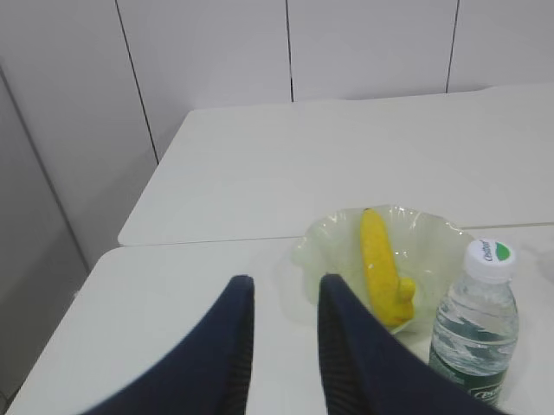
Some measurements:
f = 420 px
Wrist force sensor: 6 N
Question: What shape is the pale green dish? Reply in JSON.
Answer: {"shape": "round"}

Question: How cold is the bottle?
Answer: Can't tell from a photo

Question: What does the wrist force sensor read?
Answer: 6 N

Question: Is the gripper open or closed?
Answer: Open

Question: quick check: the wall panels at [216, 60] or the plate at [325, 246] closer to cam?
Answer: Measured from the camera, the closer of the wall panels at [216, 60] and the plate at [325, 246] is the plate.

